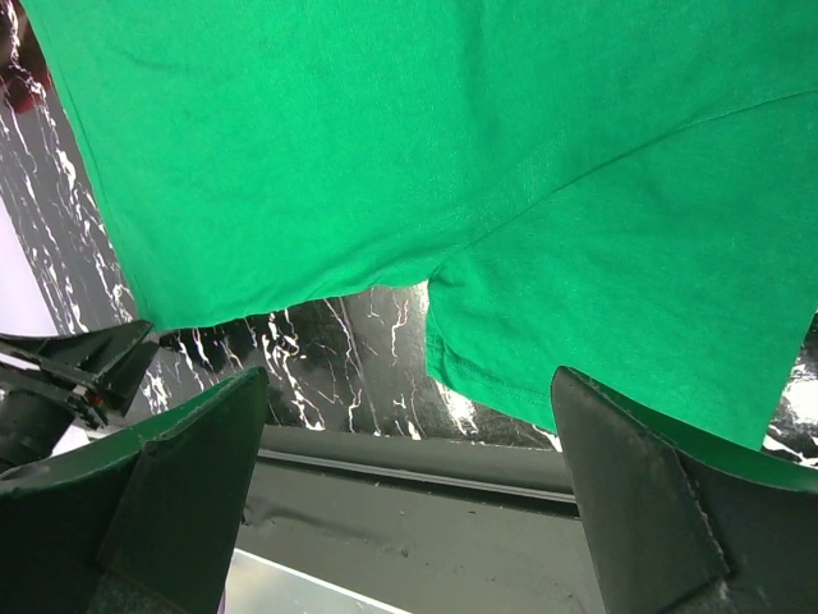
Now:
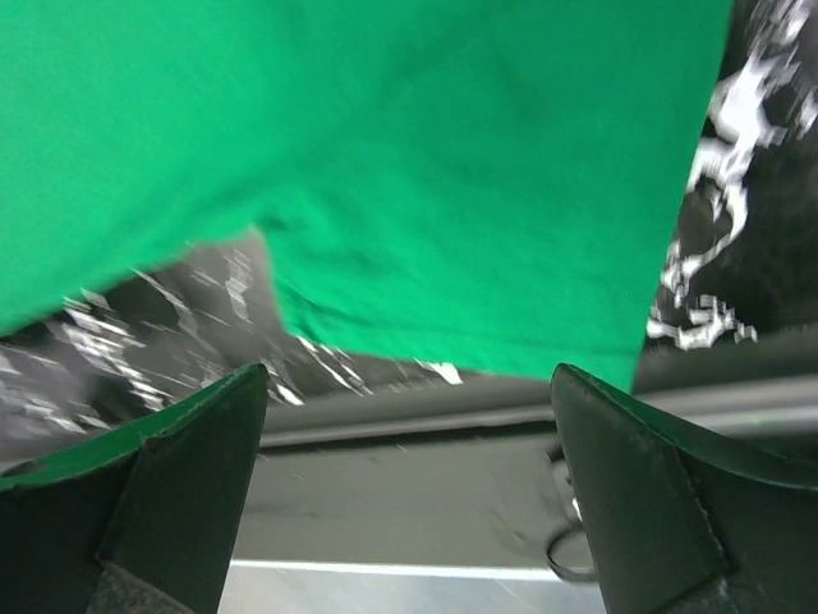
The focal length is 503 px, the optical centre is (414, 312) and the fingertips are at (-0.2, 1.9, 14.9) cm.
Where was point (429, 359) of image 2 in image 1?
[544, 426]
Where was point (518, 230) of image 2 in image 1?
[646, 323]
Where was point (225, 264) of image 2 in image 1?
[396, 310]
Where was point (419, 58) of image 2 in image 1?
[584, 168]
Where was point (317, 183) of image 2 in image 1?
[481, 252]
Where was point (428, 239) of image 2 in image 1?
[564, 316]
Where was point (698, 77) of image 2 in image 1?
out of view
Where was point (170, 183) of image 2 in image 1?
[370, 237]
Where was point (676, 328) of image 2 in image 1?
[798, 452]
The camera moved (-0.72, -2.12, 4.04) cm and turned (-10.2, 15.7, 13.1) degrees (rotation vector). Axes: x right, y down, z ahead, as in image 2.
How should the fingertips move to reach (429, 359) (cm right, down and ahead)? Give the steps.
Match in image 1: (544, 426)
Lens distortion: small
With the camera's turn undone = (544, 426) rotated by (10.2, -15.7, -13.1) degrees = (414, 317)
Shift in y = 317 − 359 = -42 px
Pixels from centre = 317 − 312 = 5 px
Depth = (focal length × move down − pixels from centre × move ahead) / shift = (503 × (-2.12) − 5 × 4.04) / (-42) = (-1066.36 − 20.2) / (-42) = -1086.56 / (-42) = 25.9 cm
Right of the camera = (x − centre x) × depth / focal length = (429 − 414) × 25.9 / 503 = 0.8 cm
Down from the camera = (y − centre y) × depth / focal length = (359 − 312) × 25.9 / 503 = 2.4 cm
Offset = (right, down, depth) − fingertips = (0.8, 2.4, 25.9) − (-0.2, 1.9, 14.9) = (1.0, 0.5, 11.0) cm
Would closing now pinch that exact spot? no
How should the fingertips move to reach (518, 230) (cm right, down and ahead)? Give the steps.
Match in image 1: (646, 323)
Lens distortion: small
With the camera's turn undone = (646, 323) rotated by (10.2, -15.7, -13.1) degrees = (485, 201)
Shift in x = 485 − 518 = -33 px
Pixels from centre = 485 − 414 = 71 px
Depth = (focal length × move right − pixels from centre × move ahead) / shift = (503 × (-0.72) − 71 × 4.04) / (-33) = (-362.16 − 286.84) / (-33) = -649 / (-33) = 19.7 cm
Right of the camera = (x − centre x) × depth / focal length = (518 − 414) × 19.7 / 503 = 4.1 cm
Down from the camera = (y − centre y) × depth / focal length = (230 − 312) × 19.7 / 503 = -3.2 cm
Offset = (right, down, depth) − fingertips = (4.1, -3.2, 19.7) − (-0.2, 1.9, 14.9) = (4.3, -5.1, 4.8) cm
Would closing now pinch that exact spot? no
